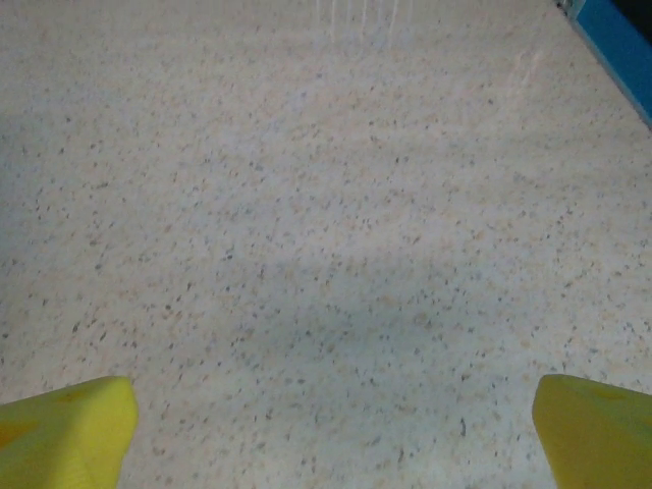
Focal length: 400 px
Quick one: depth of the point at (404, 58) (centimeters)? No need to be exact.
34
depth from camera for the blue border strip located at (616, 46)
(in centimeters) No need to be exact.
37
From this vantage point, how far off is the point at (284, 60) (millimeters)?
331
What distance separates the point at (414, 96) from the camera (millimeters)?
312
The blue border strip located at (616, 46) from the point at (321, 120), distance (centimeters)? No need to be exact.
31
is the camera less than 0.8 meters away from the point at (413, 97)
yes
